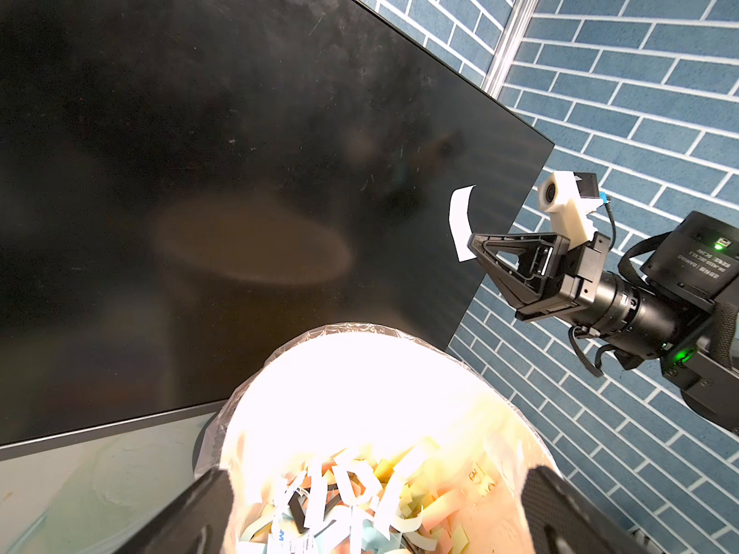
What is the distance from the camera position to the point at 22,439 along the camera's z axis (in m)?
0.240

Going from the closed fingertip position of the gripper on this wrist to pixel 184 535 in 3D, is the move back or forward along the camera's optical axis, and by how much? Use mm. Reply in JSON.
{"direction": "back", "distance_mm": 27}

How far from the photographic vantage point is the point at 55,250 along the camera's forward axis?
20.1 cm

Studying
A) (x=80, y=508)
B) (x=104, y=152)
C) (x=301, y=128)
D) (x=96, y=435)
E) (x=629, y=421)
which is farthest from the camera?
(x=629, y=421)

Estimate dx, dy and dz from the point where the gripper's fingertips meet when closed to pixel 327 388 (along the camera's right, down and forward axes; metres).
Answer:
(-0.043, 0.046, 0.205)

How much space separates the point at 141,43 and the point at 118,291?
5.90 inches

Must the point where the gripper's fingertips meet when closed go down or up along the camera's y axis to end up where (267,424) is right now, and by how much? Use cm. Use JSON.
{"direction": "down", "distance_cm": 5.8}

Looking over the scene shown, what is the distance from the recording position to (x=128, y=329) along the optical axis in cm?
24.7

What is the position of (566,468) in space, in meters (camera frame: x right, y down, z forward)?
(0.447, 0.406, 0.666)

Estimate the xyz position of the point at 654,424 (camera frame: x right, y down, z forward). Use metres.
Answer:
(0.532, 0.256, 0.548)

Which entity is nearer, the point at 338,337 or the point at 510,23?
the point at 338,337

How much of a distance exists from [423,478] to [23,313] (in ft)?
1.302

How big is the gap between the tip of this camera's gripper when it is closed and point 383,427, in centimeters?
29.2

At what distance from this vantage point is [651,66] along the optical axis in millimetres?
531

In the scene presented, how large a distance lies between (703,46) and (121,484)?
1.027 m

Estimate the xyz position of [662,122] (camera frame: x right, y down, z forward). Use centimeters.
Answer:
(49.5, -24.4, 52.5)

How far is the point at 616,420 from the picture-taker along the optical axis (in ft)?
1.938

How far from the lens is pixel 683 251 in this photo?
0.245 metres

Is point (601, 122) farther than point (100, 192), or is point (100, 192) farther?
point (601, 122)

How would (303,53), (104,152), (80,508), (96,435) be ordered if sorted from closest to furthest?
(104,152) < (303,53) < (96,435) < (80,508)

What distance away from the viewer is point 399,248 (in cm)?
36.3

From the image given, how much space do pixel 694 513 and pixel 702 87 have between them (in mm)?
673

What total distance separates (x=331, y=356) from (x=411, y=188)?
180mm

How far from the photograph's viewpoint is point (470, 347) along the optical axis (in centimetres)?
83.4

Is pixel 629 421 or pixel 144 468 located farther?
pixel 629 421

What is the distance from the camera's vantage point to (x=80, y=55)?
0.170 m

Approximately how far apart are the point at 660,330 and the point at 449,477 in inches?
9.76
